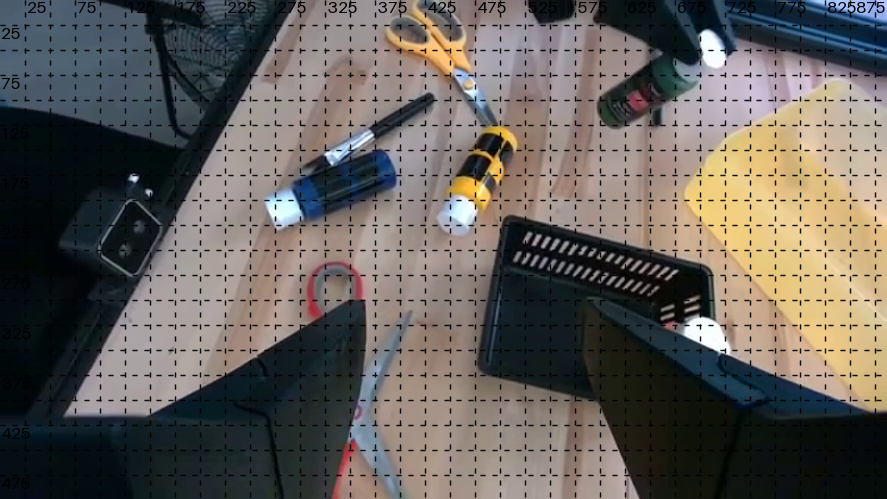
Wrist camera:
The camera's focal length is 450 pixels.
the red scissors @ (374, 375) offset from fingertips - Left by 6 centimetres, down by 13 centimetres and forward by 16 centimetres.
